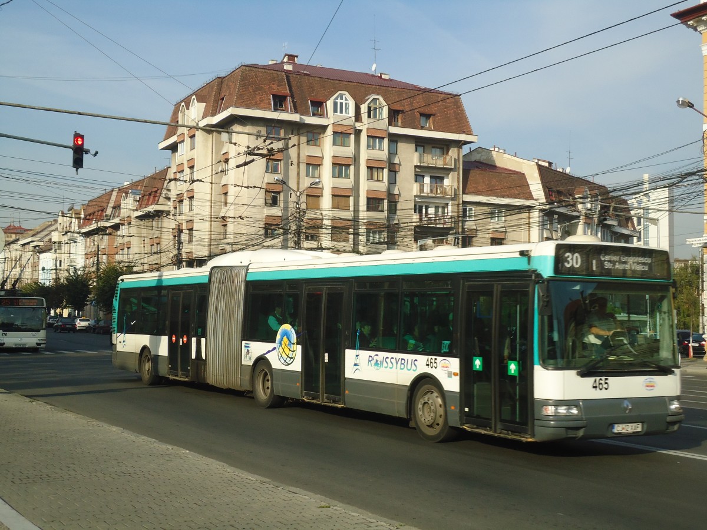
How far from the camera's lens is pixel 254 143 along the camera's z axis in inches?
2142

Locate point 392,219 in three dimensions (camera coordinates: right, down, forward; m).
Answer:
(2.99, -3.48, 60.03)

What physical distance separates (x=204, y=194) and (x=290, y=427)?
46.4 metres

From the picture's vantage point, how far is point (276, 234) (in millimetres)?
56281

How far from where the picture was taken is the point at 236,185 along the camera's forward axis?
53.6 m

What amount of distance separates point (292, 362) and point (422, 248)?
47300mm

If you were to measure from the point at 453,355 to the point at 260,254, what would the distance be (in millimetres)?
7431

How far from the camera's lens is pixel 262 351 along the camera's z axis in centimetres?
1593

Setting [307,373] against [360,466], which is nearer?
[360,466]

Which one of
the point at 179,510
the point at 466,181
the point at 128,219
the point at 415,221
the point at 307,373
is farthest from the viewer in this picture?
the point at 128,219

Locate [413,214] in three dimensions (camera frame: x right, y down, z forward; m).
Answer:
(4.56, -3.88, 59.97)

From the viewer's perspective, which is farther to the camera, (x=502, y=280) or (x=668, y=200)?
(x=668, y=200)

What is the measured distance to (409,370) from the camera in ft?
39.4

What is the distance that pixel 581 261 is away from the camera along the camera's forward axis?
998 centimetres

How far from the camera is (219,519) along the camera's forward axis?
21.0ft

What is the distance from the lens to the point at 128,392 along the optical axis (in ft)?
61.4

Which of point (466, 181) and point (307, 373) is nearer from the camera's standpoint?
point (307, 373)

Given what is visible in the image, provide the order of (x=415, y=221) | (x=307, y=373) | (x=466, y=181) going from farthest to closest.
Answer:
(x=466, y=181), (x=415, y=221), (x=307, y=373)

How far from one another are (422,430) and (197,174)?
49995mm

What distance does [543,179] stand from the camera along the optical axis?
214ft

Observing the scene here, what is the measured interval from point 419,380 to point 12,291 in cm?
4025

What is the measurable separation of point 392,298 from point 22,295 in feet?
105

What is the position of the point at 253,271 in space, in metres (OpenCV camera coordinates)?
(-2.12, 0.14, 16.62)
